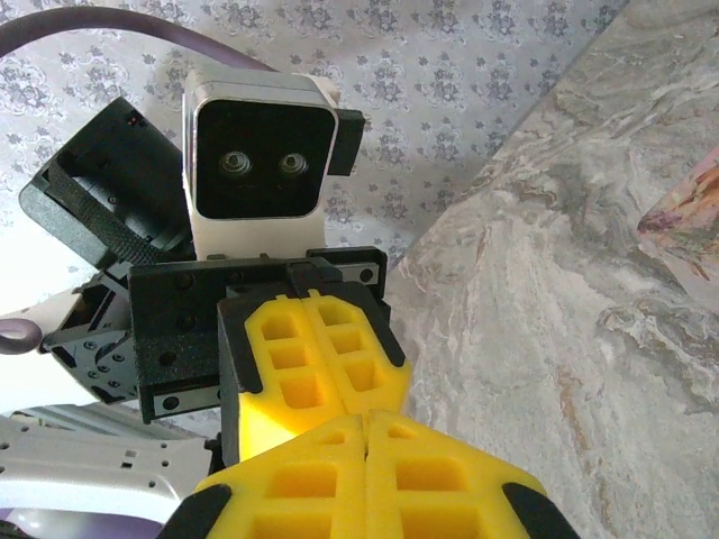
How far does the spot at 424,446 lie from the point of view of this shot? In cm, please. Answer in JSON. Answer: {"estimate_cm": 7.5}
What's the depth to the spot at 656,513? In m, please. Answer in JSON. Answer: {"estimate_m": 0.262}
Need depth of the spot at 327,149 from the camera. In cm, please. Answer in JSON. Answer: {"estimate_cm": 14.3}
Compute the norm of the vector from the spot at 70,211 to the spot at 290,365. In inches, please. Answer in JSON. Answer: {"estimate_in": 5.6}
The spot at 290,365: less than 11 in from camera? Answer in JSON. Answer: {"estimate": true}
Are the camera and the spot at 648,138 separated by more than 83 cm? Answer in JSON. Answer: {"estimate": false}
